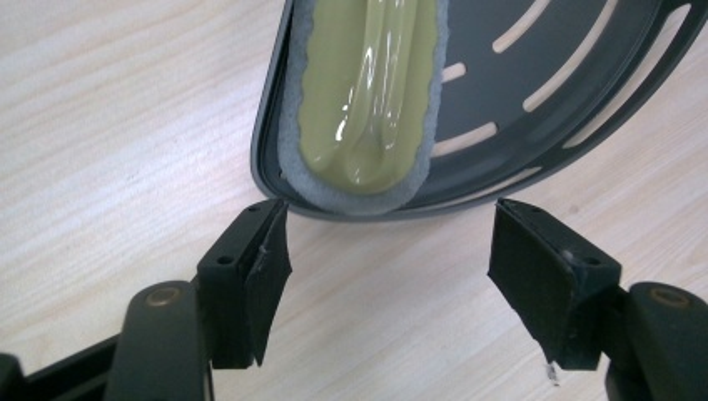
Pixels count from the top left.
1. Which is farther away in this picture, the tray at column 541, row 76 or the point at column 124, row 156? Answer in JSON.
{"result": "tray at column 541, row 76"}
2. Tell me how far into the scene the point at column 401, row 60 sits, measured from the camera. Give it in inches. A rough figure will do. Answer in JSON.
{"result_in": 6}
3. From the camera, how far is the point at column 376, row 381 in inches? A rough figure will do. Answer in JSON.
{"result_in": 8}
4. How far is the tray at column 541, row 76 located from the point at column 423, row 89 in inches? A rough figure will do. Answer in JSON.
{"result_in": 4}
